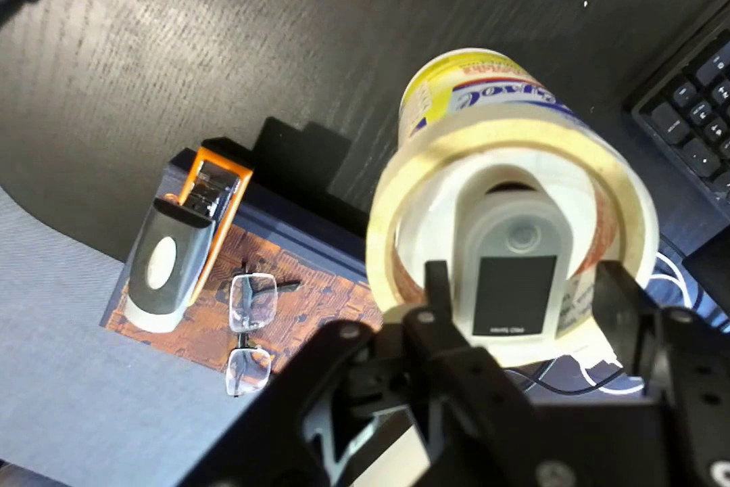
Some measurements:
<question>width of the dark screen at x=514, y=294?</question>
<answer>26 millimeters</answer>
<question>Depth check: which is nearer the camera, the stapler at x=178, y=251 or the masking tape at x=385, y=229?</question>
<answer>the masking tape</answer>
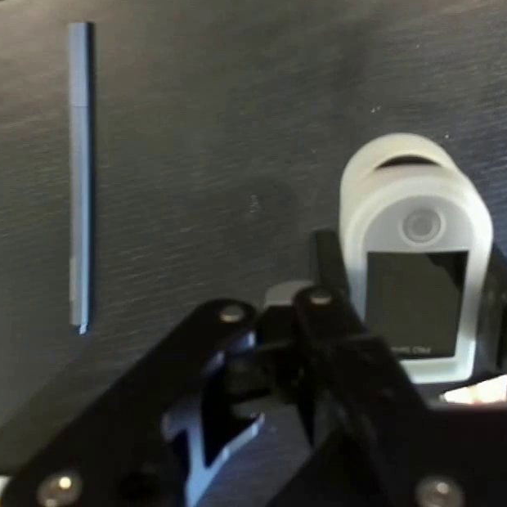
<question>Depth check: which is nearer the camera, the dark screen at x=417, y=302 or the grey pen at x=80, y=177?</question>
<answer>the dark screen</answer>
